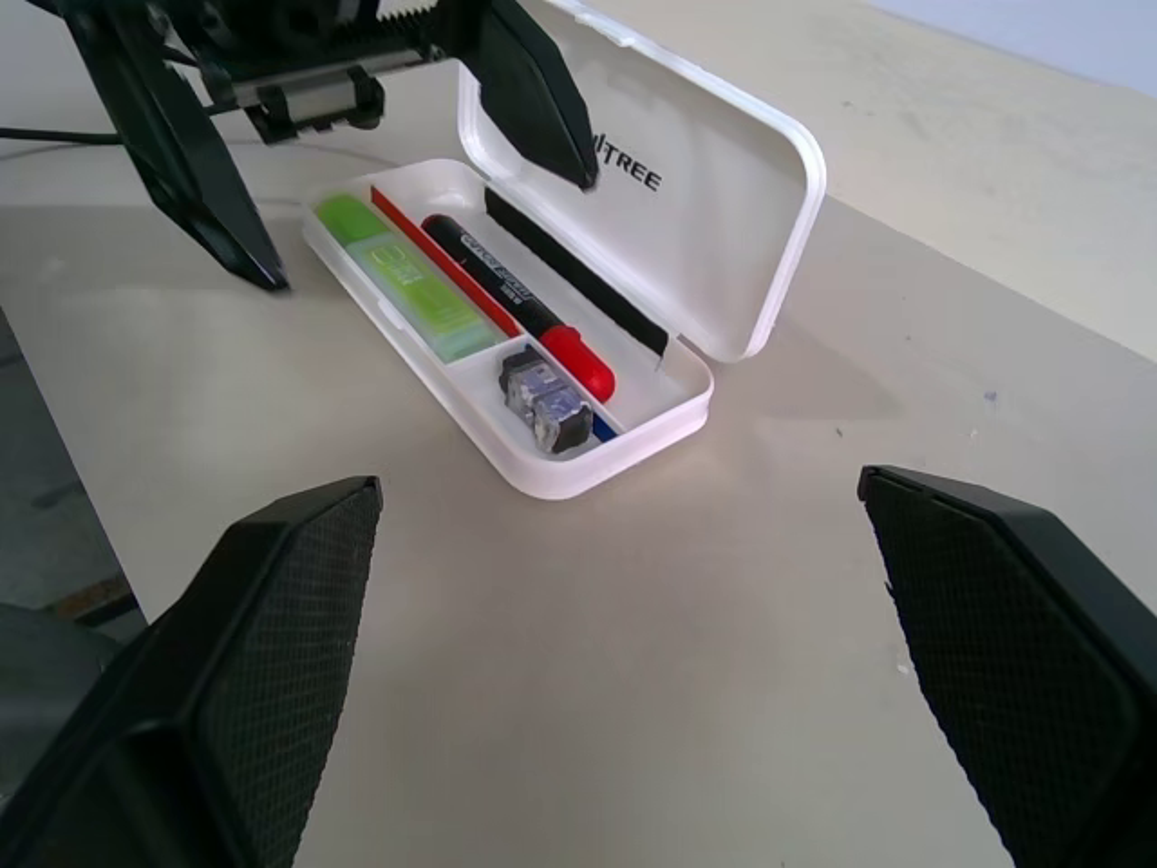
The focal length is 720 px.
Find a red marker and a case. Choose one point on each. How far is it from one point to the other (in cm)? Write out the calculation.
Red marker: pixel (555, 335), depth ≈ 26.7 cm
Case: pixel (696, 217), depth ≈ 25.0 cm
Difference across the image ≈ 6.3 cm
Depth difference = 26.7 − 25.0 = 1.7 cm
Distance = √(difference across the image² + depth difference²) = √(6.3² + 1.7²) = 6.5 cm
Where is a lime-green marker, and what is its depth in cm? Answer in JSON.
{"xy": [431, 306], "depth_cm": 27.5}
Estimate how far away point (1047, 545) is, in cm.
7.0
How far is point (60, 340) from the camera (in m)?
0.272
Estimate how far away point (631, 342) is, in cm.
29.0
